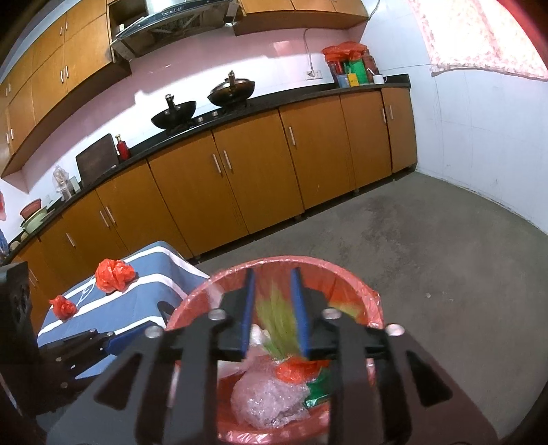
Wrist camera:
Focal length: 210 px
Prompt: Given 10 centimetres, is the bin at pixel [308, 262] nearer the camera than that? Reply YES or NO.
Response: NO

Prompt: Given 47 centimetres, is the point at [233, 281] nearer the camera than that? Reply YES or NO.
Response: YES

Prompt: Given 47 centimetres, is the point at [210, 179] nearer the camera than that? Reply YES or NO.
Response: NO

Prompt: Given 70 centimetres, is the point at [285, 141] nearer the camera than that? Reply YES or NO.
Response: NO

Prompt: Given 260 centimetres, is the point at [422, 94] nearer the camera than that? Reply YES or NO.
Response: YES

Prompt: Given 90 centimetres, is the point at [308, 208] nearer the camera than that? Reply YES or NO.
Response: NO

